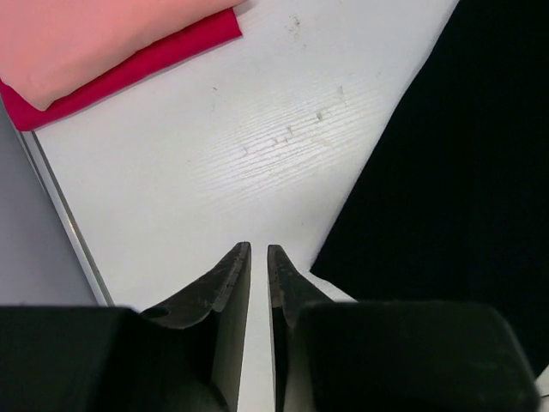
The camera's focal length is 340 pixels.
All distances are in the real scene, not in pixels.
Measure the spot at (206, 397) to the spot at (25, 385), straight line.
~45 mm

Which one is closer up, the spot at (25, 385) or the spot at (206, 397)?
The spot at (25, 385)

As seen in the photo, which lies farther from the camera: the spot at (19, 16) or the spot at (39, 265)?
The spot at (39, 265)

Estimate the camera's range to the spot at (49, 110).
~324 mm

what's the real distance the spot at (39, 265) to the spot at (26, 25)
~237 mm

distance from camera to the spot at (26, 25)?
~286 mm

